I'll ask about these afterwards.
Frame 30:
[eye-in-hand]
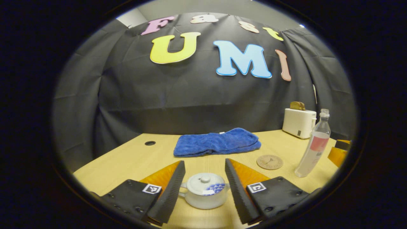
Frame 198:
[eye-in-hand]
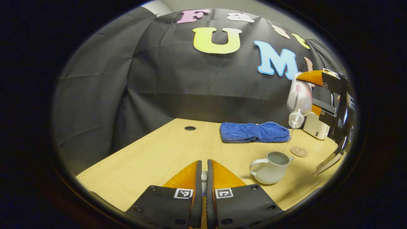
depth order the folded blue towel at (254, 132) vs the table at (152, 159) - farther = the folded blue towel
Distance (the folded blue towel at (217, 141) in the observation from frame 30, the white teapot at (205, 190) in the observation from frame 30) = 11.9 inches
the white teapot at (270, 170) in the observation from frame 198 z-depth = 5.8 inches
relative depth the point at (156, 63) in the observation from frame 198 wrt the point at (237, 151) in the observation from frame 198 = 9.7 inches
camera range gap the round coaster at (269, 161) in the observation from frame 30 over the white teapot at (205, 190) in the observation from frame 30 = 5.5 inches
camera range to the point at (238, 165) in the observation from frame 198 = 9.4 inches
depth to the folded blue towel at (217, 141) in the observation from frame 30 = 16.0 inches
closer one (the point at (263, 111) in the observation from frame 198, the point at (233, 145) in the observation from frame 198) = the point at (233, 145) in the observation from frame 198
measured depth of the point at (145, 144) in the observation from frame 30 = 17.5 inches
